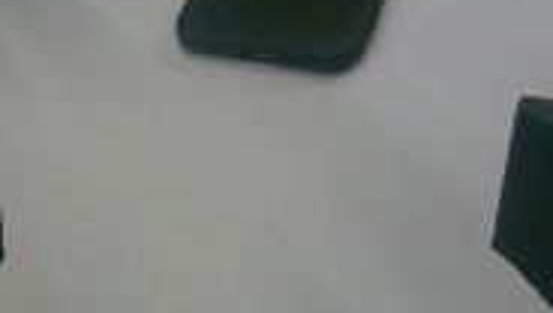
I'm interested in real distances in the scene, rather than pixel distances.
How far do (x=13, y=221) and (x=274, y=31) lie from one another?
0.122m

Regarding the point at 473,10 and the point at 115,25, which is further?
the point at 115,25

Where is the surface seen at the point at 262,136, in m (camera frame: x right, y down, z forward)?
(-0.006, -0.007, 0.234)

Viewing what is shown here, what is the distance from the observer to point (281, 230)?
214 millimetres

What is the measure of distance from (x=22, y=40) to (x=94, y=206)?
10.3cm

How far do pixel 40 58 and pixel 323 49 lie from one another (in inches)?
5.08

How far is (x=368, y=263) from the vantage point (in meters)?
0.203

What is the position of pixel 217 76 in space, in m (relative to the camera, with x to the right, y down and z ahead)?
(-0.023, -0.031, 0.253)

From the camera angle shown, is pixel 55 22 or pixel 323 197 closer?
pixel 323 197

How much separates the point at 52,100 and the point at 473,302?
179mm

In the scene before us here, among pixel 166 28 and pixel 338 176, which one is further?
pixel 166 28

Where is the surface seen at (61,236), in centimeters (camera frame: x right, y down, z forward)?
(-7.9, 2.9, 23.2)

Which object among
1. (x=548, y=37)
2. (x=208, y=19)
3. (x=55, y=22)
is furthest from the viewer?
(x=55, y=22)

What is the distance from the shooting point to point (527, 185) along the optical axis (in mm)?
100

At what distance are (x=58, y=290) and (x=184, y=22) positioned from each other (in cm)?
11.5

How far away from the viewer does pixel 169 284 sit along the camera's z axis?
0.213 m

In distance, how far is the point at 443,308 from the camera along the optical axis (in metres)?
0.191

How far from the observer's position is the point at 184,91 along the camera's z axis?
0.830ft

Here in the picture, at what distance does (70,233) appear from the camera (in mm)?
231

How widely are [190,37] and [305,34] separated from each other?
0.153 ft

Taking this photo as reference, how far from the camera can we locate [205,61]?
258mm

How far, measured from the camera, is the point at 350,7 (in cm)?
24.3

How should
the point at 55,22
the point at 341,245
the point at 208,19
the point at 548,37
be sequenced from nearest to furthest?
the point at 341,245
the point at 548,37
the point at 208,19
the point at 55,22
